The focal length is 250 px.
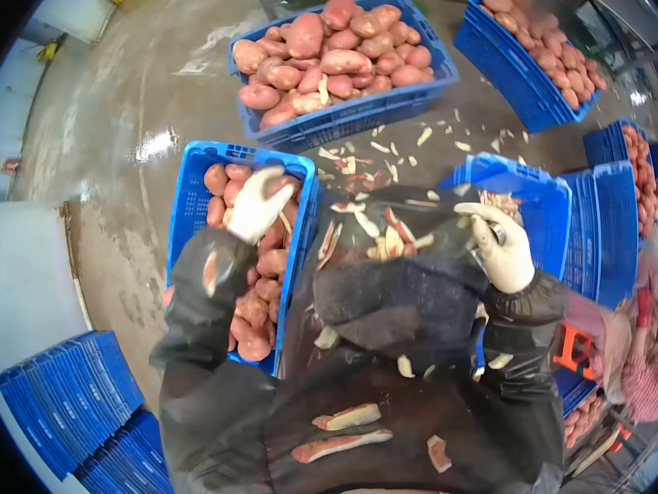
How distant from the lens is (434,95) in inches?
22.87

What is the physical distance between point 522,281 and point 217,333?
416 millimetres

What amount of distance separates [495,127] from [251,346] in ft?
3.697

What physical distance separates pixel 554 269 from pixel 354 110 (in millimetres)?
738

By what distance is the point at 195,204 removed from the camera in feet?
2.230

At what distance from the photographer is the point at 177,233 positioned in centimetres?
64.3

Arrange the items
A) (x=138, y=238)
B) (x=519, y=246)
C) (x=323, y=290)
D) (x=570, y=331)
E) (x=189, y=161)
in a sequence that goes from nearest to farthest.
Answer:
(x=519, y=246), (x=323, y=290), (x=189, y=161), (x=570, y=331), (x=138, y=238)

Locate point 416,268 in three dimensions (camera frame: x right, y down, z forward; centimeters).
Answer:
(14.9, 3.8, 41.4)

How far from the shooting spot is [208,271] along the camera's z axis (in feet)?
1.042

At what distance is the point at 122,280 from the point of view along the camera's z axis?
3.472 feet

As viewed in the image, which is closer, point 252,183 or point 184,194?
point 252,183

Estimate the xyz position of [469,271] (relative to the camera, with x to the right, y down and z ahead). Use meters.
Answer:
(0.230, 0.041, 0.367)

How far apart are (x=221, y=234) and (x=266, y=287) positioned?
0.398 meters

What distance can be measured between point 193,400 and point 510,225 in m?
0.388

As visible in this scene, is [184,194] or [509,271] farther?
[184,194]

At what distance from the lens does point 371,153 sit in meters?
0.821

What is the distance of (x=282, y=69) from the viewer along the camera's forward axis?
20.03 inches

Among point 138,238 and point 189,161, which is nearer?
point 189,161

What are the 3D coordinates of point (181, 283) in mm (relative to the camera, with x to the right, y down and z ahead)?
(-219, 54, 327)

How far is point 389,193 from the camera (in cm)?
46.0

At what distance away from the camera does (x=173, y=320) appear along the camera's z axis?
0.959 ft

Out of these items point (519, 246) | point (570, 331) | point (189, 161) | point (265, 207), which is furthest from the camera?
point (570, 331)

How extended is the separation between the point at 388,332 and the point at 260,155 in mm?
475
